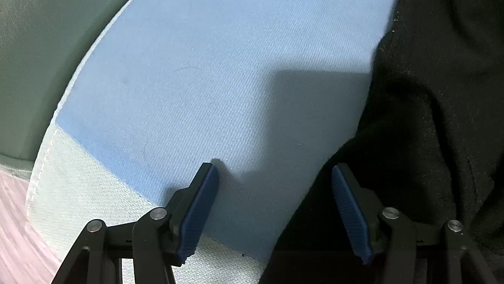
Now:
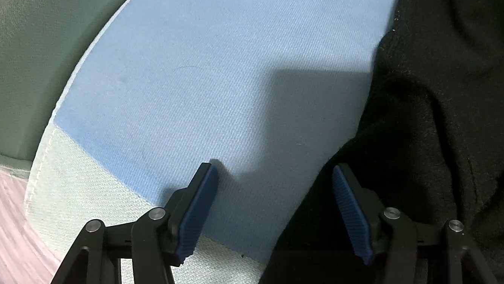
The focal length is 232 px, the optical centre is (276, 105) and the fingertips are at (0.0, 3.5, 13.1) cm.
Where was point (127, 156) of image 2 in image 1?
[128, 156]
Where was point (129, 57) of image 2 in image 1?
[130, 59]
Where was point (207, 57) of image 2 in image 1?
[207, 58]
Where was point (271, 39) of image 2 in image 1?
[271, 40]
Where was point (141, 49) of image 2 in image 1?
[142, 50]
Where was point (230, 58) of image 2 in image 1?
[231, 59]
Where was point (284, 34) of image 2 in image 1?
[284, 35]
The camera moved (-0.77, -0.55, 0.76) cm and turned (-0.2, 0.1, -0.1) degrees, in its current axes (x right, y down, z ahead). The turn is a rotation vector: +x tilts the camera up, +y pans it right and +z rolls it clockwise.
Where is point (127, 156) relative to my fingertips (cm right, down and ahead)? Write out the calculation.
Match in image 1: (128, 156)
Lens distortion: too large to triangulate
Depth ≈ 12.9 cm
Right of the camera ≈ -9.9 cm
Down from the camera ≈ 3.4 cm
From the fingertips = (right, down, depth) - fingertips = (-9.9, 3.4, 12.9) - (0.0, 3.5, 13.1) = (-9.9, -0.1, -0.2) cm
Is that point where the fingertips would close? no
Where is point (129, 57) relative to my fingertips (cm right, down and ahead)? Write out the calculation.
Match in image 1: (130, 59)
Lens distortion: too large to triangulate
Depth ≈ 15.2 cm
Right of the camera ≈ -11.4 cm
Down from the camera ≈ -3.7 cm
From the fingertips = (right, down, depth) - fingertips = (-11.4, -3.7, 15.2) - (0.0, 3.5, 13.1) = (-11.4, -7.2, 2.1) cm
Is that point where the fingertips would close? no
